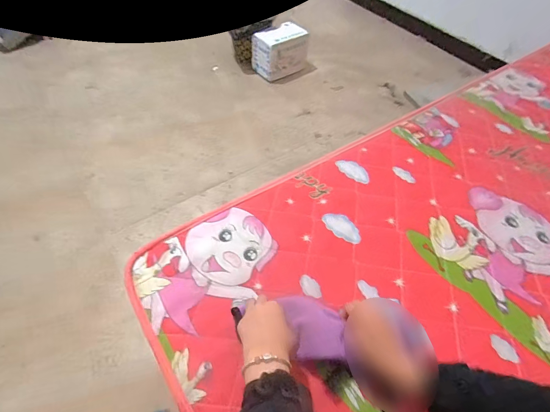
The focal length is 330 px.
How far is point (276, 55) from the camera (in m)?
1.467
